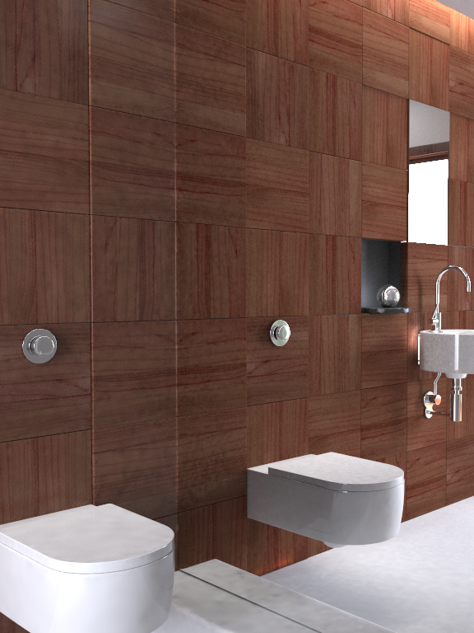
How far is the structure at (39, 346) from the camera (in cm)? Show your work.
Edges: (39, 328), (39, 363)
Real size ≈ 9.7 cm
Size in the image = 363 − 328 = 35 px
Focal length ≈ 730 px
Depth = focal length × real size / size in the image = 730 × 9.7 / 35 = 202.3 cm
